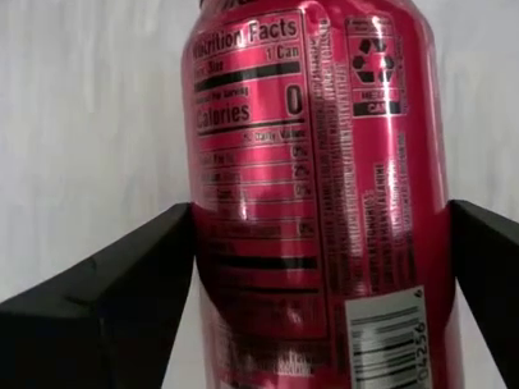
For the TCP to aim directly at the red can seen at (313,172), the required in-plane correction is 0.2 in left and 1.0 in up.
